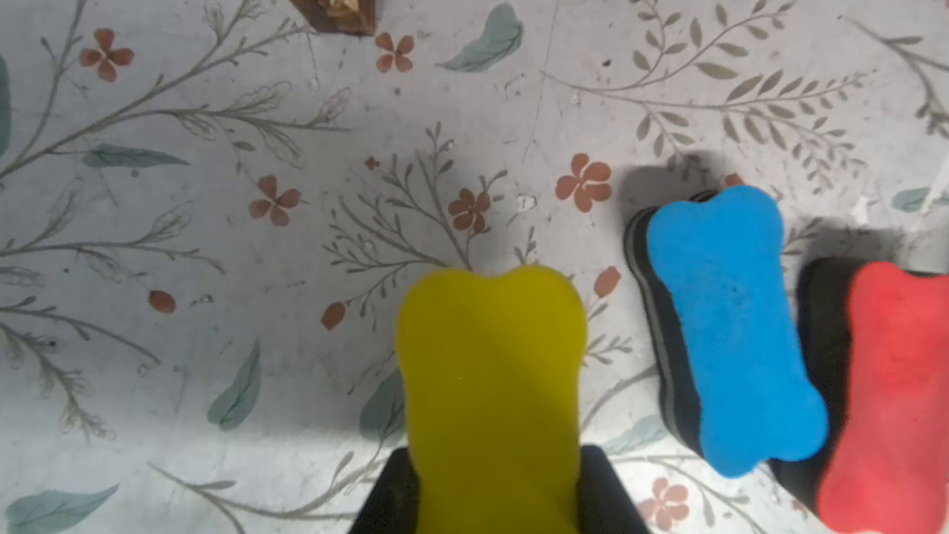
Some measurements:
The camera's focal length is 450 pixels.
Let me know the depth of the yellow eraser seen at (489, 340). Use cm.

About 8.5 cm.

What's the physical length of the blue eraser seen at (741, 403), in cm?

About 6.8 cm.

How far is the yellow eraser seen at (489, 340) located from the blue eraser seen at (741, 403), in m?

About 0.079 m.

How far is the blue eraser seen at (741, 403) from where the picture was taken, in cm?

About 11.9 cm.

